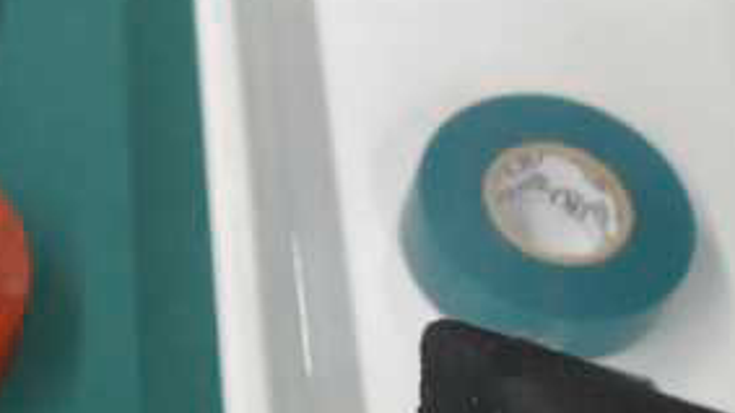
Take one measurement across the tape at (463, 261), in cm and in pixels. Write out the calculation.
True size ≈ 6.8 cm
Edges: (413, 177), (688, 262)
Apparent size = sqrt((688 - 413)^2 + (262 - 177)^2) = 288 px
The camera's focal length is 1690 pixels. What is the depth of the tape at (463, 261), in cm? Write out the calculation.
Distance from the camera = focal length * true size / apparent size = 1690 * 6.8 / 288 = 39.9 cm
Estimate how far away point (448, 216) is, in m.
0.40
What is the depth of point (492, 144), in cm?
41.5
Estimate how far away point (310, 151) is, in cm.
43.4
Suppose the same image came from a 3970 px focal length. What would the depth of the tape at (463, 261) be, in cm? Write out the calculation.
Distance from the camera = focal length * true size / apparent size = 3970 * 6.8 / 288 = 93.7 cm
